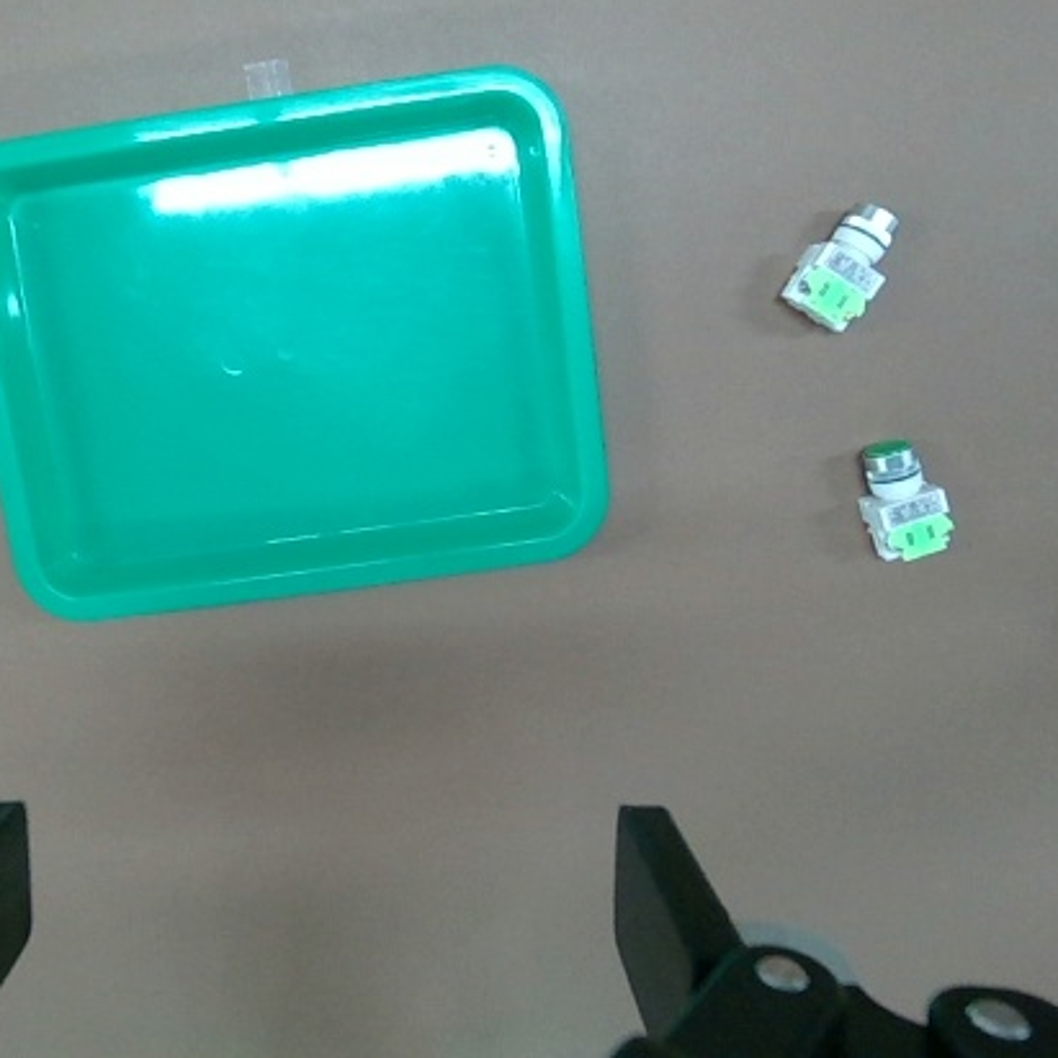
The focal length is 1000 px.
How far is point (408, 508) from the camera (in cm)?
57.7
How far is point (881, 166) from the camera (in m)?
0.536
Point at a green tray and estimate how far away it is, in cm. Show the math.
Location: (279, 338)
Endpoints: (246, 101), (315, 591)
Span in pixels = sqrt((315 - 246)^2 + (591 - 101)^2) = 495 px
Actual span ≈ 26.4 cm
Distance = focal length * actual span / span in pixels = 1000 * 26.4 / 495 = 53.3 cm
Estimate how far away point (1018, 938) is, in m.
0.623
